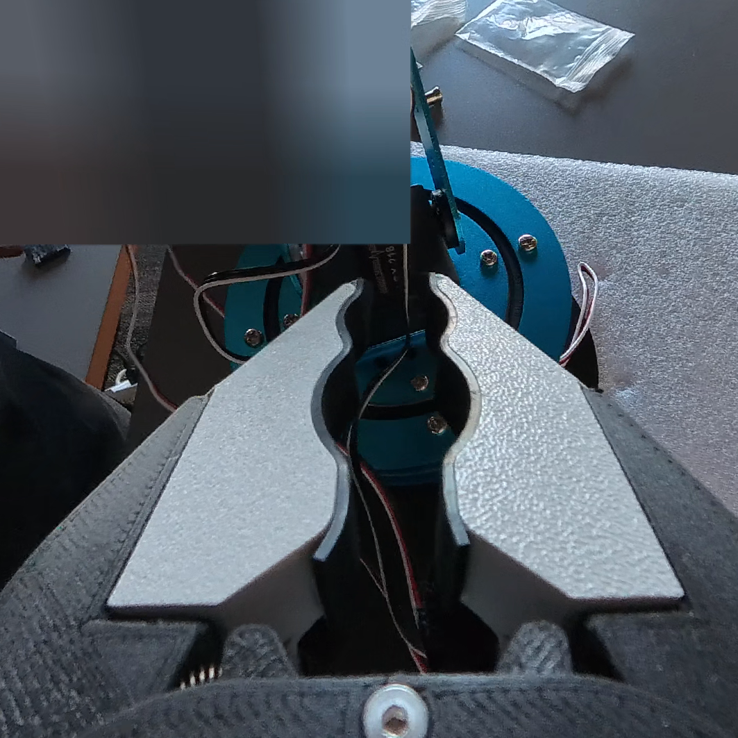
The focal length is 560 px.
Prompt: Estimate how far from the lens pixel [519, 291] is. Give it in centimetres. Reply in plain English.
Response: Pixel [519, 291] lies at roughly 18.4 cm from the camera.

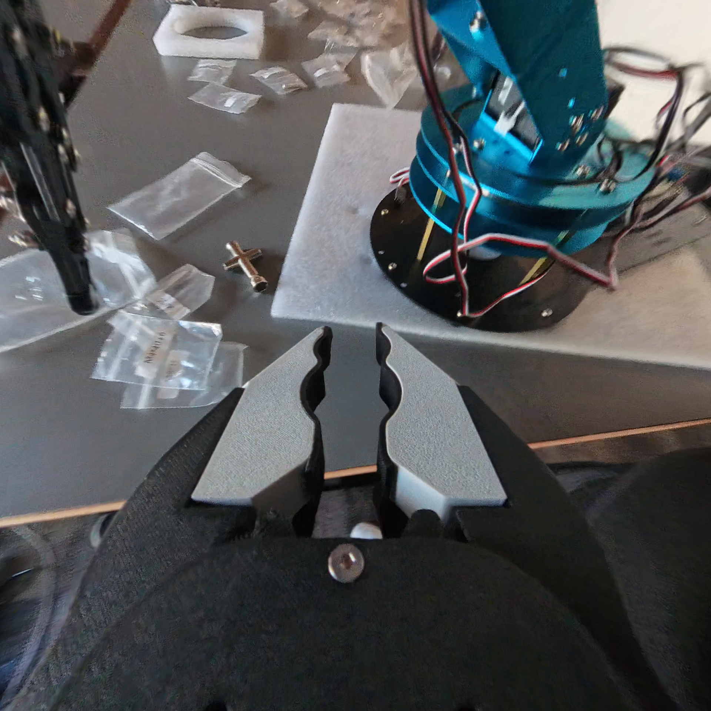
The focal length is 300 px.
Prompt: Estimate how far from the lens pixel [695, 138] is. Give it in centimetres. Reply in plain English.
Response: Pixel [695, 138] lies at roughly 100.3 cm from the camera.

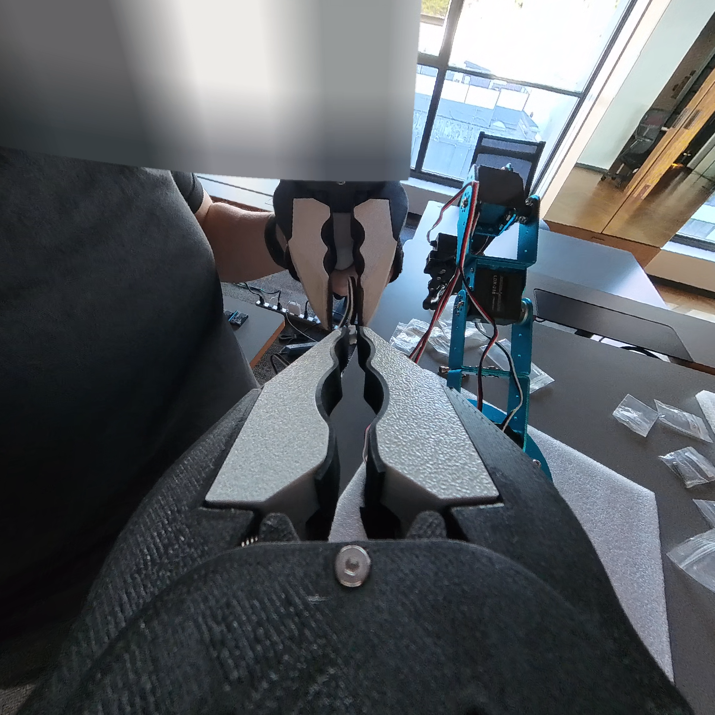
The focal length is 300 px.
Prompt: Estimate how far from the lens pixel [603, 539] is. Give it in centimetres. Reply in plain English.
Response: Pixel [603, 539] lies at roughly 28.7 cm from the camera.

